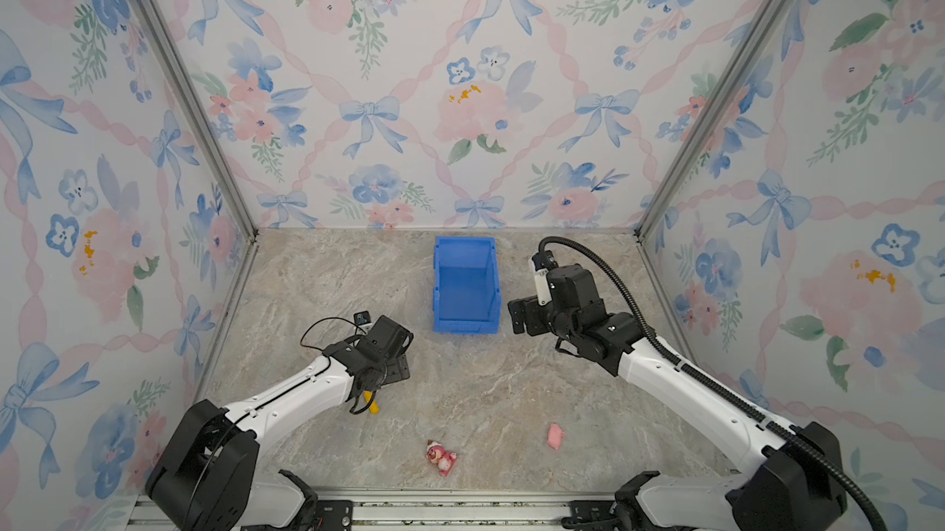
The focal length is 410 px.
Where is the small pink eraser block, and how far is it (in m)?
(555, 435), 0.837 m
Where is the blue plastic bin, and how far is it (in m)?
(459, 262), 1.112 m
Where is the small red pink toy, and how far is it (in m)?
(445, 460), 0.795 m
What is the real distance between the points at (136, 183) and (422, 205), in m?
0.69
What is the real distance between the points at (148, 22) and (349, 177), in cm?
51.4
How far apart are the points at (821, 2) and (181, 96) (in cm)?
123.8
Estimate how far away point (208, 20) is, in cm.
82.0
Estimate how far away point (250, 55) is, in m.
0.87
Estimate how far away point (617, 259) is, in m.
1.16
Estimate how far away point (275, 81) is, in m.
0.92
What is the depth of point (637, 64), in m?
0.89
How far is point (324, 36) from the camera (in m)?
0.84
